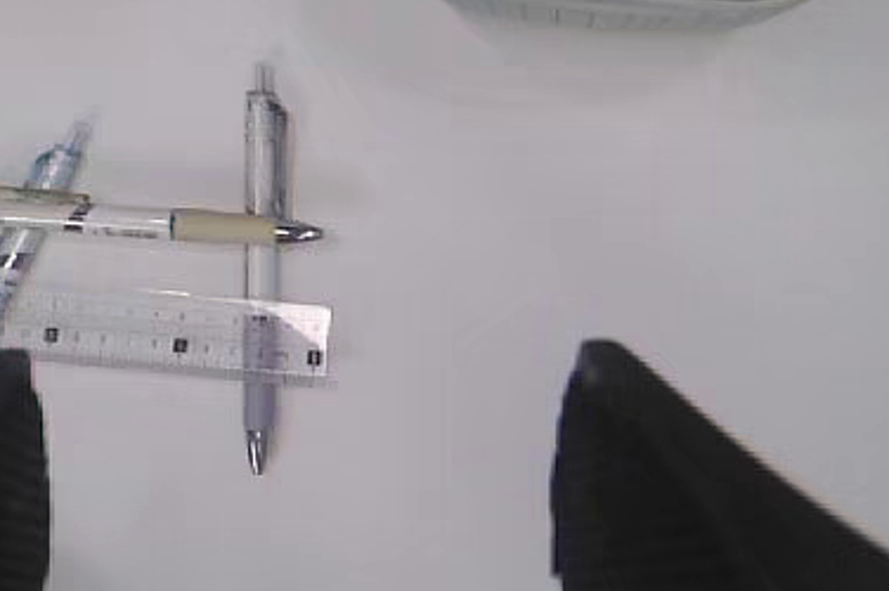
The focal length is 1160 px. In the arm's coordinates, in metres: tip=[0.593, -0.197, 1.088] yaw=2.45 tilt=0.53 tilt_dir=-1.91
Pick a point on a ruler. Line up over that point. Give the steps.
Ruler: pixel (235, 339)
Spot straight below the gripper: (447, 259)
Gap right in the picture: about -0.077 m
Gap up in the picture: about -0.029 m
Picture right, in the arm's axes = (cos(yaw), sin(yaw)) = (cos(2.45), sin(2.45)) = (-0.770, 0.638)
Picture up, in the arm's axes = (-sin(yaw), cos(yaw)) = (-0.638, -0.770)
Move = gap right * picture right + gap up * picture up = -0.077 * (-0.770, 0.638) + (-0.029) * (-0.638, -0.770) = (0.078, -0.027) m
New position = tip + move = (0.593, -0.197) + (0.078, -0.027) = (0.671, -0.224) m
Distance to move = sqrt(0.078^2 + (-0.027)^2) = 0.083 m
Lined up before the move (within 0.02 m)? 0.083 >= 0.02, so no
